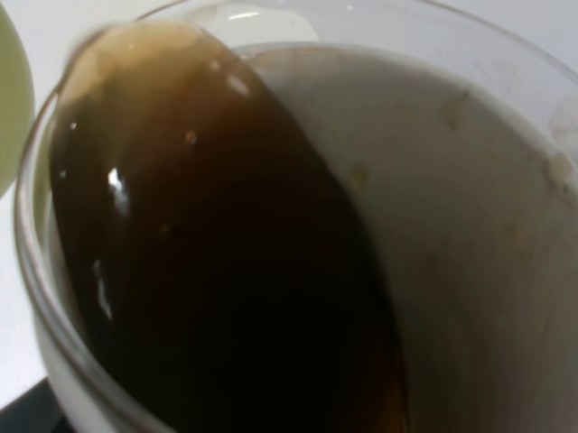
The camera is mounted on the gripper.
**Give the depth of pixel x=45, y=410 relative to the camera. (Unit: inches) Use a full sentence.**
The camera sees pixel x=45, y=410 at a depth of 3.4 inches.

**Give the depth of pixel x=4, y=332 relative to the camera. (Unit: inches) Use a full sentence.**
The camera sees pixel x=4, y=332 at a depth of 8.3 inches.

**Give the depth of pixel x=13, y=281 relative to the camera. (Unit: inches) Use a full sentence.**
The camera sees pixel x=13, y=281 at a depth of 8.5 inches.

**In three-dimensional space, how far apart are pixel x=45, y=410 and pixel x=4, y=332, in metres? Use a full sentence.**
The real-world distance between pixel x=45, y=410 and pixel x=4, y=332 is approximately 0.145 metres.

